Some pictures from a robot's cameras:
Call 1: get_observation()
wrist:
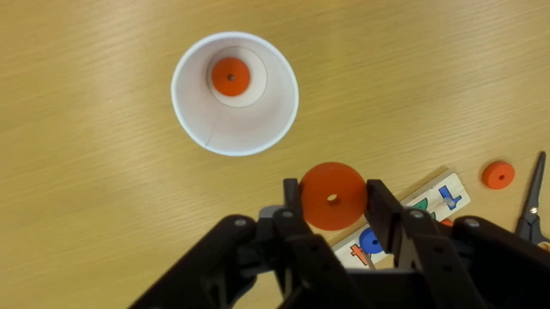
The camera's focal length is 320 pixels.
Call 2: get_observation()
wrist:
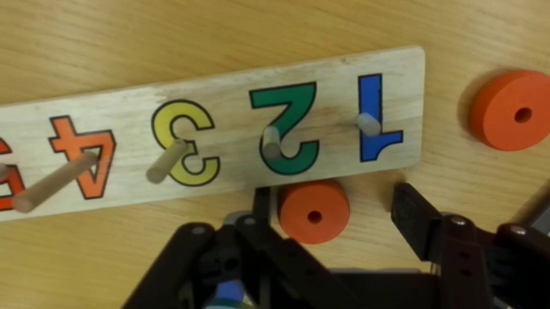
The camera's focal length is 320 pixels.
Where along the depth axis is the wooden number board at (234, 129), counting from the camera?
Roughly 14 centimetres.
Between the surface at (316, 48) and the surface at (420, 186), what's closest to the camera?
The surface at (316, 48) is nearer the lens.
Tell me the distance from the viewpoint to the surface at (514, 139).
Maybe 14 centimetres.
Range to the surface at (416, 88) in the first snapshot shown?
I'd estimate 35 centimetres.
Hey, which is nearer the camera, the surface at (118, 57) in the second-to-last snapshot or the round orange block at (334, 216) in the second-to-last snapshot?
The closer one is the round orange block at (334, 216) in the second-to-last snapshot.
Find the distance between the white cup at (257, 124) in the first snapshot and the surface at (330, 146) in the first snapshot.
I'd say 12 centimetres.
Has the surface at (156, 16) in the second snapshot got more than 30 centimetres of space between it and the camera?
No.
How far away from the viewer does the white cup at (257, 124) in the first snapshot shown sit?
About 28 centimetres from the camera.
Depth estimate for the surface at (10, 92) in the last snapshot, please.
The depth is 14 centimetres.
